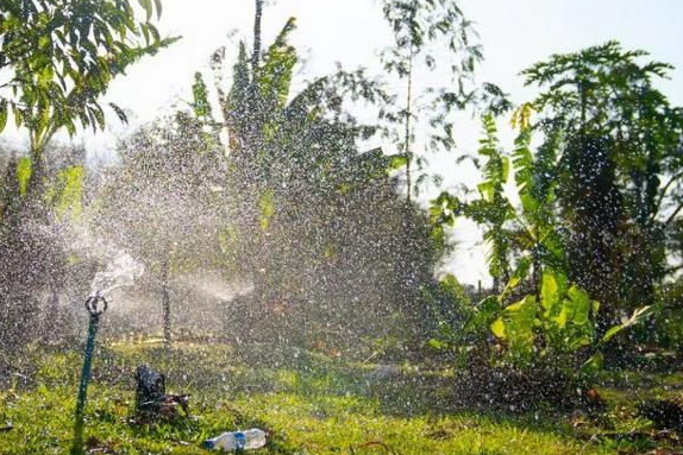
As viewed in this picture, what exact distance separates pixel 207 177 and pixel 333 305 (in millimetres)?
4784

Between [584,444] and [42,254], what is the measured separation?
507 inches

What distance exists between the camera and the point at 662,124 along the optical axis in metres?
22.1

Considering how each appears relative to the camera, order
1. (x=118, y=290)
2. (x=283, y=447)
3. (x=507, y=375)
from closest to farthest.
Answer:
1. (x=283, y=447)
2. (x=507, y=375)
3. (x=118, y=290)

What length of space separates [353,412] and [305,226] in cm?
964

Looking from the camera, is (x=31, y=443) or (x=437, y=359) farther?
(x=437, y=359)

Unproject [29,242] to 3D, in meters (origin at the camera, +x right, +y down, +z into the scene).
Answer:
(-6.91, 0.36, 16.54)

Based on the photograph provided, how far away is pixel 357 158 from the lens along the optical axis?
1988 centimetres

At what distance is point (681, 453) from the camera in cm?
728

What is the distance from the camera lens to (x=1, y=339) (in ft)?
45.3

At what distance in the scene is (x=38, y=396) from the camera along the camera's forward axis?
25.3 ft

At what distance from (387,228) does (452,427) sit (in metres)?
13.0

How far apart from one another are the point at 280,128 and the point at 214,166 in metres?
1.75

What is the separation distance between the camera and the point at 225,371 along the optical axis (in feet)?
38.5

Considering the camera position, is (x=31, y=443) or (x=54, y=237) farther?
(x=54, y=237)

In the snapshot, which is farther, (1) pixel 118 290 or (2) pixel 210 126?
(1) pixel 118 290

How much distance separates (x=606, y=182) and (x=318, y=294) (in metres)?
7.08

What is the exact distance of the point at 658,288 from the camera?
1913 centimetres

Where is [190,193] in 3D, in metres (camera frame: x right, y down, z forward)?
(-3.50, -0.80, 17.62)

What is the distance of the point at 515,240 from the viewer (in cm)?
1377

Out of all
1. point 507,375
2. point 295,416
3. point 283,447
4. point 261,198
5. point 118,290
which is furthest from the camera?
point 118,290

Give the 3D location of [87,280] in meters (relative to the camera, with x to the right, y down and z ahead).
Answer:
(-5.99, 1.26, 17.84)

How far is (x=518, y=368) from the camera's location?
415 inches
